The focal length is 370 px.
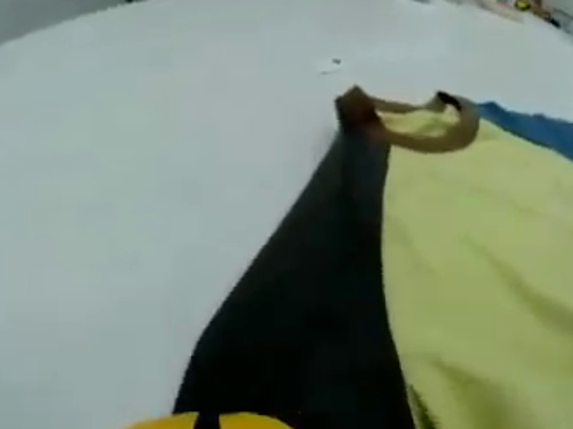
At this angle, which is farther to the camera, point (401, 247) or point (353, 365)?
point (401, 247)

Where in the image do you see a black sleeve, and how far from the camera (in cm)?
(304, 315), 14.5 cm

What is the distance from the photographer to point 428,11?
0.70 m

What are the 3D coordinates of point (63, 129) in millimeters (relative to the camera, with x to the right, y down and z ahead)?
(-180, -75, 260)

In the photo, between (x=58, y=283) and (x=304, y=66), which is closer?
(x=58, y=283)

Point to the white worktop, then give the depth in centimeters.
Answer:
(87,191), 20.3 centimeters

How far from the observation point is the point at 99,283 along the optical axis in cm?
15.5

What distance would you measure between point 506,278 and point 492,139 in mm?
151

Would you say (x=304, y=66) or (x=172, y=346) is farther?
(x=304, y=66)

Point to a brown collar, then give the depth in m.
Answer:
[407,115], 0.272 m

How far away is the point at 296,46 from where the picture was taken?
0.41m

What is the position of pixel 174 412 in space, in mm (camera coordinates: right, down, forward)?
(-37, 71, 114)

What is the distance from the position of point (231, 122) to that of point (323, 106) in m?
0.08

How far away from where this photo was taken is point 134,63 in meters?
0.37

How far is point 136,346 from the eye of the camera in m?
0.14

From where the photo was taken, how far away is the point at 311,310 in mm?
147

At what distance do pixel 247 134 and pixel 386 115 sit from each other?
10.7cm

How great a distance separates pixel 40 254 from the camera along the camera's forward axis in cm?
16.5

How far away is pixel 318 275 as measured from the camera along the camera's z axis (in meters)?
0.16

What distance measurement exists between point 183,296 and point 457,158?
20.5 cm
